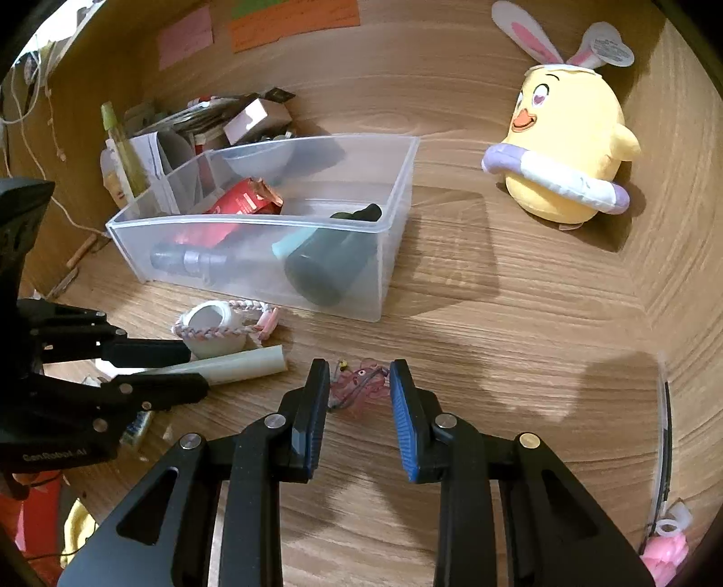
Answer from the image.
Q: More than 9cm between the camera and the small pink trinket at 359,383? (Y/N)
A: Y
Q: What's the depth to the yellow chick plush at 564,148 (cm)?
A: Approximately 15.8cm
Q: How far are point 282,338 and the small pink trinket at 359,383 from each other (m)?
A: Approximately 0.064m
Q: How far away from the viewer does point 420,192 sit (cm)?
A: Approximately 29.3cm
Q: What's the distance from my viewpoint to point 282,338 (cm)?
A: Approximately 17.2cm
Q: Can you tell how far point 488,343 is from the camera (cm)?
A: Approximately 15.4cm
